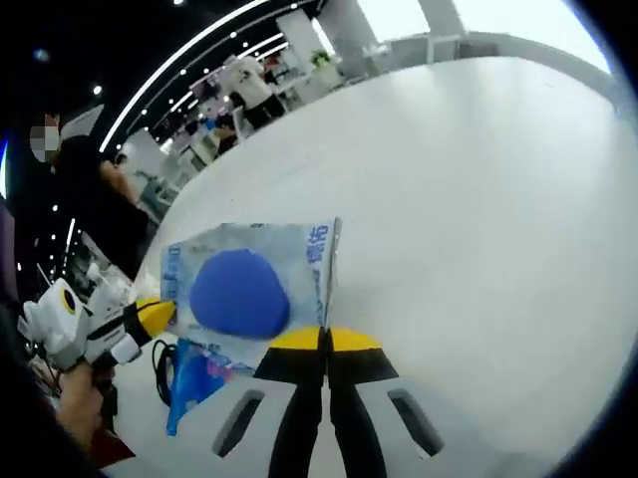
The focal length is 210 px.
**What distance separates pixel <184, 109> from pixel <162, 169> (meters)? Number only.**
2.519

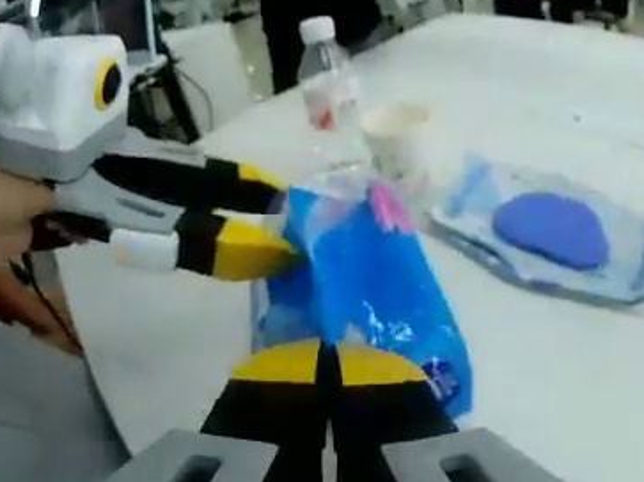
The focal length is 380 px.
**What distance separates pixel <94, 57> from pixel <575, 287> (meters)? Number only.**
0.334

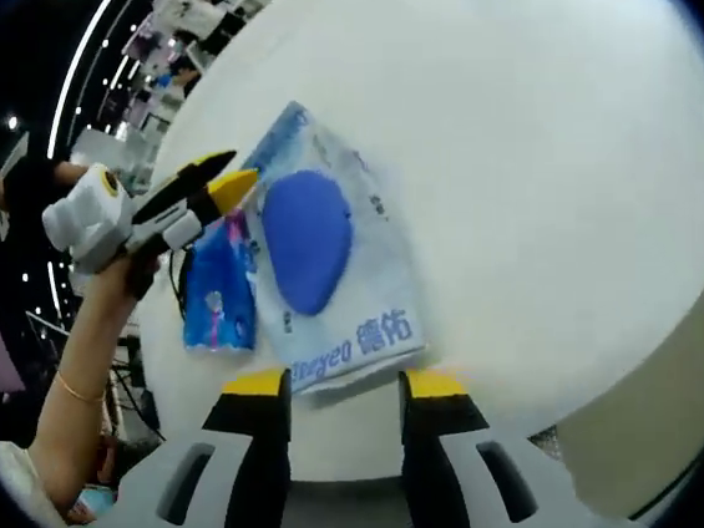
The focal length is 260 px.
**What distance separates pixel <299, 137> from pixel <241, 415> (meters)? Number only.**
0.196

